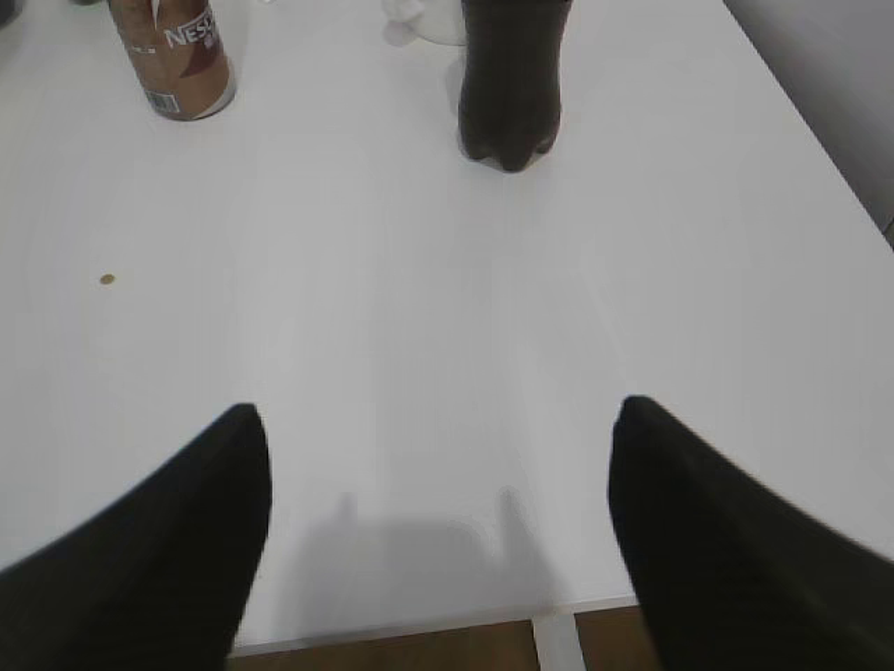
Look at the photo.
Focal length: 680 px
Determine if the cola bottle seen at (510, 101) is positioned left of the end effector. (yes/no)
no
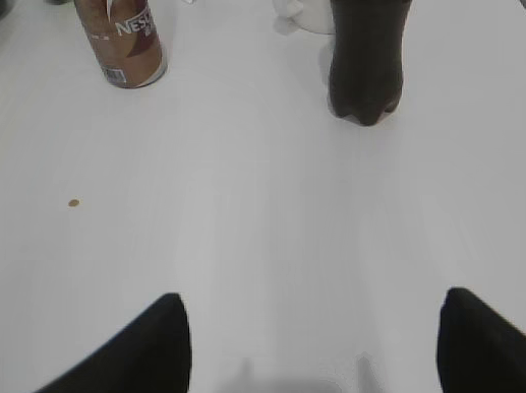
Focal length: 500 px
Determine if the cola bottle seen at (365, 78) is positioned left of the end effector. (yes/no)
no
